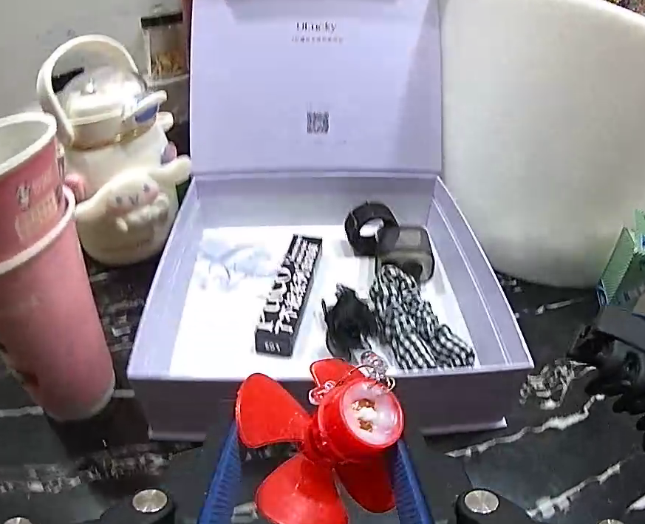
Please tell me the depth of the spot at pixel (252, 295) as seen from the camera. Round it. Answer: 35 centimeters
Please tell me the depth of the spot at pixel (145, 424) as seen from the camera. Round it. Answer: 25 centimeters
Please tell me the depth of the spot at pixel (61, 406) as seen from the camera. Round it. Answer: 24 centimeters
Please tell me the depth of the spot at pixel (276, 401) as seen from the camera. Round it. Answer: 11 centimeters
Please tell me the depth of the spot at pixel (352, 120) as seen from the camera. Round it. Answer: 38 centimeters
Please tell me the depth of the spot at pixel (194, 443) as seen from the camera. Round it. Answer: 25 centimeters
